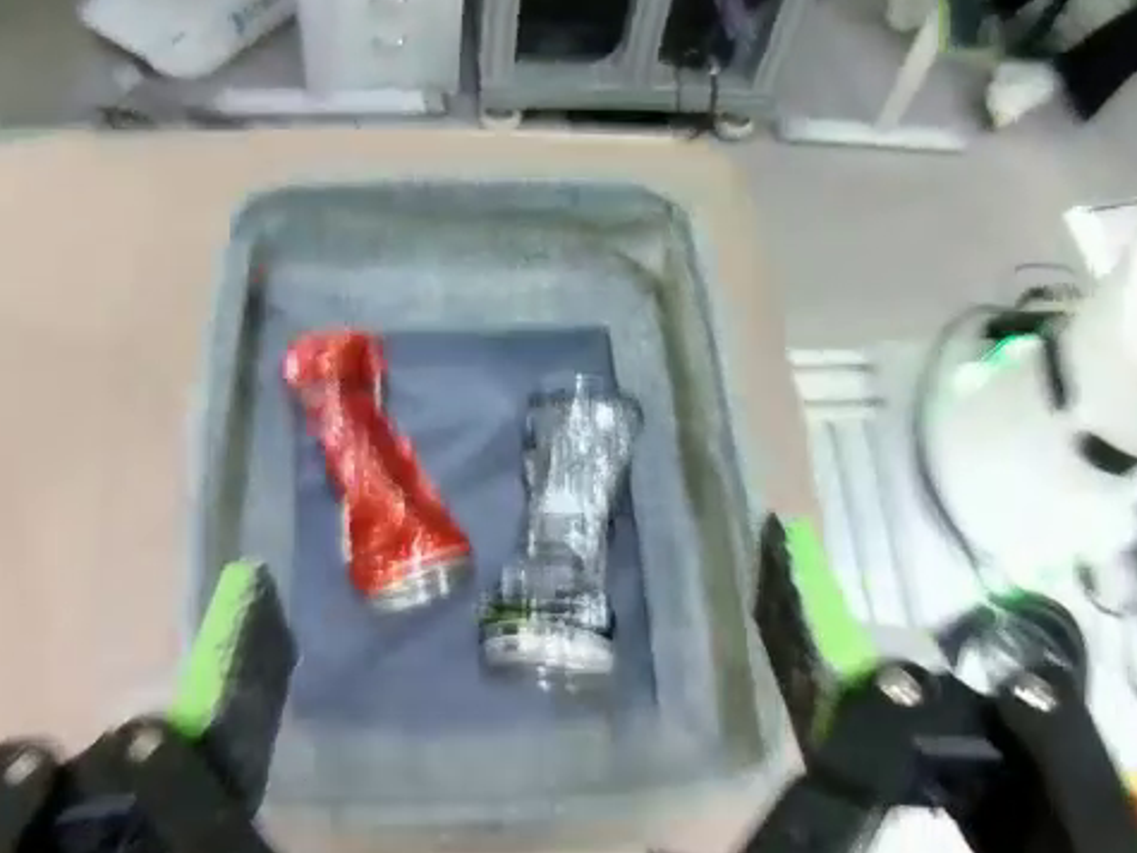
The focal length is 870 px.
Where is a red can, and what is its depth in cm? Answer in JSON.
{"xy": [372, 468], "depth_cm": 36.3}
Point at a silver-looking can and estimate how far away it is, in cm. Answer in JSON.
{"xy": [570, 516], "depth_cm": 36.9}
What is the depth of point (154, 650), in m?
0.359
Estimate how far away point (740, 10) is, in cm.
158.7
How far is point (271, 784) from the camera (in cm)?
31.6
